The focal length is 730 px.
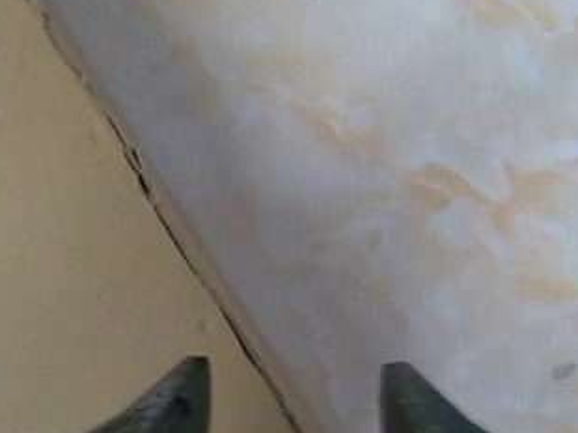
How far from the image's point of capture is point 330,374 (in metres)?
0.20

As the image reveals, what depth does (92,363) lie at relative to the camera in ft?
0.65

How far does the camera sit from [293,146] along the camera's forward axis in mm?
196

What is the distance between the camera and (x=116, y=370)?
0.20 meters

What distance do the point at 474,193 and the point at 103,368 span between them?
0.11m

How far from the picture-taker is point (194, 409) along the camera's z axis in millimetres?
124

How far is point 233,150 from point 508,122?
0.07m

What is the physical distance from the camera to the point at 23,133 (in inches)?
7.80

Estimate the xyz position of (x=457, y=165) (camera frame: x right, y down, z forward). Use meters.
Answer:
(0.045, -0.013, 0.195)

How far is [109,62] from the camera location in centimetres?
19.7

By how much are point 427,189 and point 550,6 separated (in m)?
0.06

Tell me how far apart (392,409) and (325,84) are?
102mm

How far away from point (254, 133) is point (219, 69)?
1.9cm

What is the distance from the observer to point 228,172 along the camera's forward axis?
19.7 cm

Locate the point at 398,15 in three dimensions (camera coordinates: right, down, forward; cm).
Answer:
(2.9, -5.2, 19.6)

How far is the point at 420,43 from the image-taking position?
0.642ft

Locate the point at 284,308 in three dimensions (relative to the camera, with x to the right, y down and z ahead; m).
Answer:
(-0.001, 0.025, 0.197)

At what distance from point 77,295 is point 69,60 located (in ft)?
0.20
